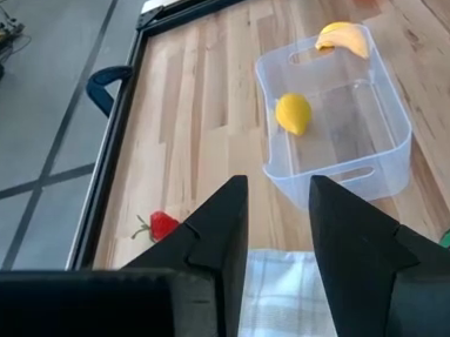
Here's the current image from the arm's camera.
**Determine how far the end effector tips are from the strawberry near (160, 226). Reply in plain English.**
The strawberry near (160, 226) is located 15.0 in from the end effector's fingertips.

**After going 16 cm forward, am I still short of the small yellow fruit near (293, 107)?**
yes

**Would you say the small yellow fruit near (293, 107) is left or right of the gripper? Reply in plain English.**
With the gripper as reference, the small yellow fruit near (293, 107) sits to the right.

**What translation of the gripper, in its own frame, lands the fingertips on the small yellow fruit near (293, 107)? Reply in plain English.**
In the gripper's frame, the offset from the fingertips to the small yellow fruit near (293, 107) is 1.6 in right, 3.2 in down and 14.1 in forward.

